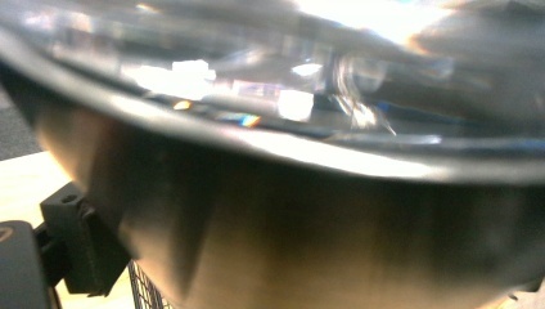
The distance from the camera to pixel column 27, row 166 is 12.8 inches.
